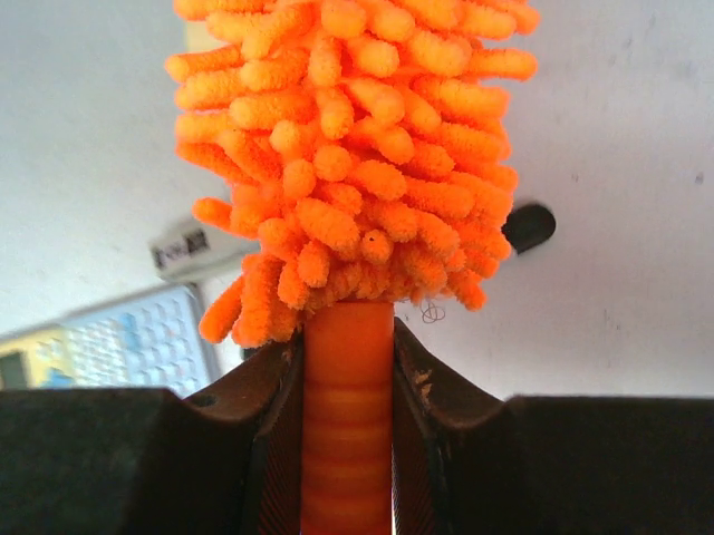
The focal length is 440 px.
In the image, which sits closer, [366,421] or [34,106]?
[366,421]

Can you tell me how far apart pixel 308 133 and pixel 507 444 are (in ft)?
0.248

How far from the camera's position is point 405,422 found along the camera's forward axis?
0.086 metres

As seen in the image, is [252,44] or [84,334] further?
[84,334]

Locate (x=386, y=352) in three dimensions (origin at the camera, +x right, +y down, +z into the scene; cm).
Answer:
(0.7, 2.0, 10.8)

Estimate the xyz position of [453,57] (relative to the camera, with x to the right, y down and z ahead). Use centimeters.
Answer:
(2.1, -4.6, 9.4)

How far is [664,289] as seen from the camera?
10.91 inches

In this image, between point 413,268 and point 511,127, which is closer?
point 413,268

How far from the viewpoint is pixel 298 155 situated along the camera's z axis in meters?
0.095

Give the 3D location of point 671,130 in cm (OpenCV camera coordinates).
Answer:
(20.3, -9.1, 28.2)

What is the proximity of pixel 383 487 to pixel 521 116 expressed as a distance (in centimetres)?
26.1

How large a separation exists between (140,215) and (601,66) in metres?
0.328

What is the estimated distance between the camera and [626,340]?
0.277m

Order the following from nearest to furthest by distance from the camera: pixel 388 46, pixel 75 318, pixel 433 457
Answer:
pixel 433 457 → pixel 388 46 → pixel 75 318

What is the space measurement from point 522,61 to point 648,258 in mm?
227

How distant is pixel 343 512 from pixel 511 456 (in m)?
0.081

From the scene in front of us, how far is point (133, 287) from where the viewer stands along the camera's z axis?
1.003 ft

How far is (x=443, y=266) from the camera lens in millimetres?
105

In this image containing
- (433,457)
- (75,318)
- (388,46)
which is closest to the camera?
(433,457)

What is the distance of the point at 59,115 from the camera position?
0.317 m

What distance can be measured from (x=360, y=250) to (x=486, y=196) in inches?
1.33

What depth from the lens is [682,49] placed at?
0.284 m

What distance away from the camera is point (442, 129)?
0.101 m
